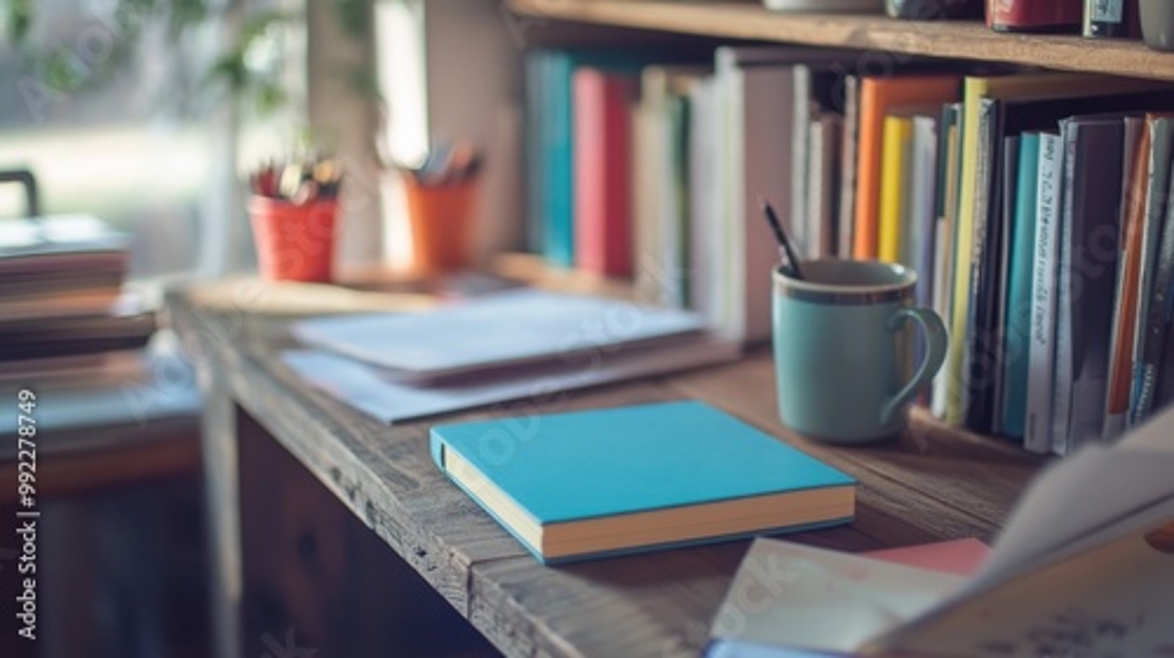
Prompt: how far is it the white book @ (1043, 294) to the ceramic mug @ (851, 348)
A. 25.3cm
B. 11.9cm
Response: B

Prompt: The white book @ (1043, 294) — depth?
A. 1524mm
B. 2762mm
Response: A

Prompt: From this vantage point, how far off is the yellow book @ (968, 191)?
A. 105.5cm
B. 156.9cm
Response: B

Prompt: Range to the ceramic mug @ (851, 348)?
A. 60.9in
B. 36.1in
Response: A

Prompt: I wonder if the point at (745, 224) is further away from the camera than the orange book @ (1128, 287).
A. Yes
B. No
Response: A

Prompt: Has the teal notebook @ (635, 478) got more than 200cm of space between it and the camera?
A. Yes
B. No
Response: B

